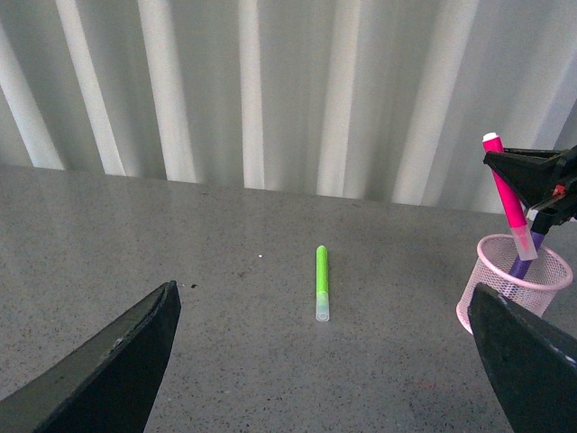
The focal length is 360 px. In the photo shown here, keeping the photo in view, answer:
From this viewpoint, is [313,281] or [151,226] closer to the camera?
[313,281]

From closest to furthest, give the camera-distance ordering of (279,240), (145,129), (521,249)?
1. (521,249)
2. (279,240)
3. (145,129)

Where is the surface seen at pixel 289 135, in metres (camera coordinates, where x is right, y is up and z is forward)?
(0.002, 0.159, 0.665)

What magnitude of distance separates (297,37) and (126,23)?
0.937ft

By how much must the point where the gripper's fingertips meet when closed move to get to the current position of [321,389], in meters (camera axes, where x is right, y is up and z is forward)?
(0.023, -0.140, 0.243)

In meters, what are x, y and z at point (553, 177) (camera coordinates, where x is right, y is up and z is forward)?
(0.215, 0.036, 0.290)

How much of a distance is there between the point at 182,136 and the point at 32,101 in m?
0.291

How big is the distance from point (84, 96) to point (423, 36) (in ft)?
1.900

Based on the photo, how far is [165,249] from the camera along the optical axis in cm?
52.6

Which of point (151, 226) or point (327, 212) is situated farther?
point (327, 212)

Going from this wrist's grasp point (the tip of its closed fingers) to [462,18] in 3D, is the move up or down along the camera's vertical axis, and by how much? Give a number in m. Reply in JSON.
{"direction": "up", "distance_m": 0.303}

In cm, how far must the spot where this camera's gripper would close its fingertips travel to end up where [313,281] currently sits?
38.2

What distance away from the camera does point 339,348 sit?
387mm

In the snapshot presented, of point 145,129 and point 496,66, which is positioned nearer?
point 496,66

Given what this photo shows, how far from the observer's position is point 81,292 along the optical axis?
1.455ft

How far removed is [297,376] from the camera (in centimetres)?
35.6

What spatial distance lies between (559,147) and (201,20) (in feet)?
2.114

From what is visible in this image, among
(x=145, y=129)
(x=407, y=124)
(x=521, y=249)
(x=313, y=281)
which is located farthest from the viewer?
(x=145, y=129)

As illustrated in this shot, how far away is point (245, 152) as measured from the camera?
669 mm

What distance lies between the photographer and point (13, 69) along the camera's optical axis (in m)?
0.626

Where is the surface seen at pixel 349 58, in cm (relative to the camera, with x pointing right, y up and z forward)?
(9.3, 24.9, 54.6)

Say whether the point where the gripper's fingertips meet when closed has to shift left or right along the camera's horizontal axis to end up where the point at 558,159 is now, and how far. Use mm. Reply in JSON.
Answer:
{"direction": "right", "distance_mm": 208}

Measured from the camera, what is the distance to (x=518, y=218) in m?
0.331

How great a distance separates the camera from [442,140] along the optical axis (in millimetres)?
607

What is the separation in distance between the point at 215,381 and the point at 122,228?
12.86 inches

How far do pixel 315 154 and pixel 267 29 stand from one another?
0.232 meters

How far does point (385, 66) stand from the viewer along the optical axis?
0.573 meters
